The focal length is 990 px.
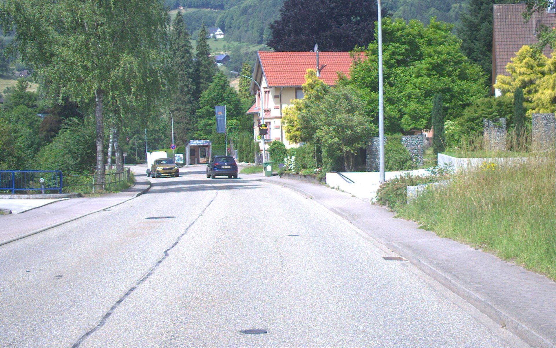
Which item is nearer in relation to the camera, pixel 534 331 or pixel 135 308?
pixel 534 331

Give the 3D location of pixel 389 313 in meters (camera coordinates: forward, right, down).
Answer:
(9.79, 1.11, 1.40)

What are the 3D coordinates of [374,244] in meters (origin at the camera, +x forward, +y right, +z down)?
(17.32, 1.72, 1.28)

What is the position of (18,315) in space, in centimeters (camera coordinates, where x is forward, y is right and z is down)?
(992, -257, 144)

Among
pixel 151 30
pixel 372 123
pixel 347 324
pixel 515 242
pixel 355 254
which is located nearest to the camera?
pixel 347 324

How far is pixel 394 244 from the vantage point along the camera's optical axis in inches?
663

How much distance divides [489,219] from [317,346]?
28.5 ft

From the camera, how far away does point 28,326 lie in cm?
925

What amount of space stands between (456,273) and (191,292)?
10.9 ft

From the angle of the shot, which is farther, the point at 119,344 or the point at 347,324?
the point at 347,324

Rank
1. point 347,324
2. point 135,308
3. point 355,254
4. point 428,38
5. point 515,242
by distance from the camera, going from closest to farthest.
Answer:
1. point 347,324
2. point 135,308
3. point 515,242
4. point 355,254
5. point 428,38

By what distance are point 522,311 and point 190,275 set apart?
4951mm

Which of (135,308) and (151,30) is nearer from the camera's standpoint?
(135,308)

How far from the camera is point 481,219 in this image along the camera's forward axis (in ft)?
55.0

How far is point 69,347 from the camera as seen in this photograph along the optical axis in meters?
8.01

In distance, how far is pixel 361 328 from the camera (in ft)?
29.0

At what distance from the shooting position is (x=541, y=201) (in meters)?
14.4

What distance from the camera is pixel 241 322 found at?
9.22 metres

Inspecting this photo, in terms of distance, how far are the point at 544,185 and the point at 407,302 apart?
22.3 ft

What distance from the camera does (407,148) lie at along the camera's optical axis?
4705 cm

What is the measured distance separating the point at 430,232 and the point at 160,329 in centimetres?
1086

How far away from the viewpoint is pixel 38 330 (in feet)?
29.4

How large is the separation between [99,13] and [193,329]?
34.2 m
